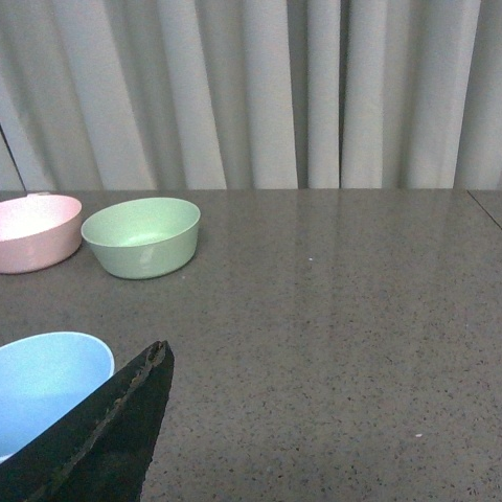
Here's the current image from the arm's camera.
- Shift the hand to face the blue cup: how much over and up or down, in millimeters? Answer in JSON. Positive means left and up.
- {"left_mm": 156, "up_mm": -105}
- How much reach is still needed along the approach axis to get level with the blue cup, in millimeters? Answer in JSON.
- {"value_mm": 83}
